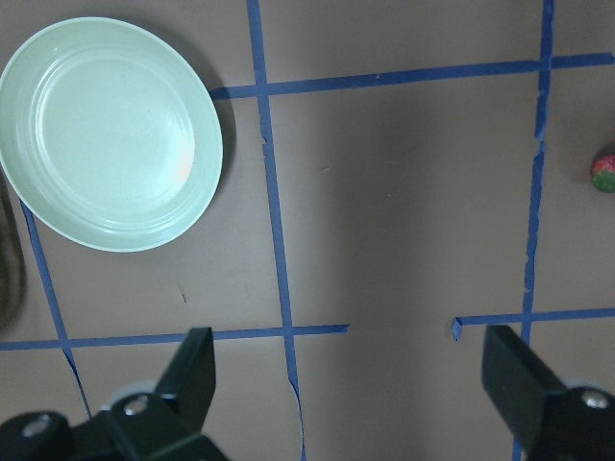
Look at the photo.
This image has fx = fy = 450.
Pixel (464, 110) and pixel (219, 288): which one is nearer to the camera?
pixel (464, 110)
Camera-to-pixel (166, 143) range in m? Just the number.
0.397
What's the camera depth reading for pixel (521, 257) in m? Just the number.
0.424
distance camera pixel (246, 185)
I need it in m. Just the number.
0.412
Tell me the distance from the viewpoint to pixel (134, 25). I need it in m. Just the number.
0.373
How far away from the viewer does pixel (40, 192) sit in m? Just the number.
0.404
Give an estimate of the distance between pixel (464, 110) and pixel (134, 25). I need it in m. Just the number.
0.288
